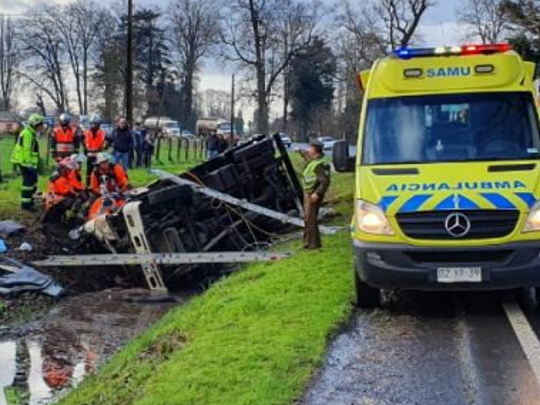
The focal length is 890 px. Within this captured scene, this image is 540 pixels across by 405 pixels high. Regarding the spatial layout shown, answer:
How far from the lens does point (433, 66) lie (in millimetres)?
9369

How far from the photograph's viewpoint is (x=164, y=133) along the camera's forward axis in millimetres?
62176

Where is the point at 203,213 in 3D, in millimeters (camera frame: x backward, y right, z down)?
(-15991, -1194, 188)

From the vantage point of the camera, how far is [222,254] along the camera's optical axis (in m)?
13.8

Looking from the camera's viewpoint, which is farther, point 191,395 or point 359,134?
point 359,134

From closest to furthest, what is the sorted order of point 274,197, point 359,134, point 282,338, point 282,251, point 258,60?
point 282,338
point 359,134
point 282,251
point 274,197
point 258,60

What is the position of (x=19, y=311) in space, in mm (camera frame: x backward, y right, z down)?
(-12611, -3506, 1521)

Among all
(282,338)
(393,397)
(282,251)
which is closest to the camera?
(393,397)

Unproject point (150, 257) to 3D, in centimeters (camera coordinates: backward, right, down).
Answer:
(-1383, -184, 84)

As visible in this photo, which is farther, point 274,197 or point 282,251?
point 274,197

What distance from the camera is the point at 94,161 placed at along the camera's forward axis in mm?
16664

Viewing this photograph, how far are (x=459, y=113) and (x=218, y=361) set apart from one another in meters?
3.75

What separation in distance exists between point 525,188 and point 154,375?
3.78 meters

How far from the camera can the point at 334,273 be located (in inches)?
440

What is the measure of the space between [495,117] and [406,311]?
2194 millimetres

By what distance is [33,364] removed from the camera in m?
10.1

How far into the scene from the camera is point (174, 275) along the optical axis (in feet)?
48.0

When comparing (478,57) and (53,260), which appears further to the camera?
(53,260)

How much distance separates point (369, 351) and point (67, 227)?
1039cm

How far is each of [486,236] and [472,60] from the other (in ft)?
7.10

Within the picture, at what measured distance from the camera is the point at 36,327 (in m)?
11.8

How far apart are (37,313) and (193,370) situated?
605 centimetres

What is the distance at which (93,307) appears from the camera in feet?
42.8
